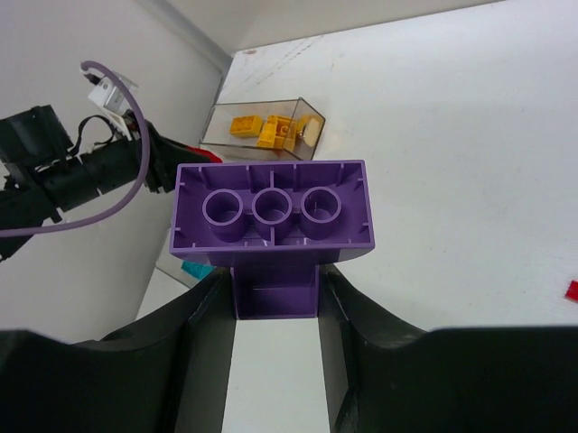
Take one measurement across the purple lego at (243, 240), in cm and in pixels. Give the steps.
True size ≈ 6.2 cm
Opposite edges: (170, 242), (373, 237)
Size in the image = √((373 − 170)² + (242 − 237)²) = 203 px
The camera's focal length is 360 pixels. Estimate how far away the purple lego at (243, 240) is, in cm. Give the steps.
Depth = focal length × true size / size in the image = 360 × 6.2 / 203 = 11.0 cm
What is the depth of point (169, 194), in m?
0.827
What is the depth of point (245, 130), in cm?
63.3
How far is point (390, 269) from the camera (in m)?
0.417
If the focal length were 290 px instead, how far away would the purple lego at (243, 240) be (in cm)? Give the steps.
Depth = focal length × true size / size in the image = 290 × 6.2 / 203 = 8.9 cm
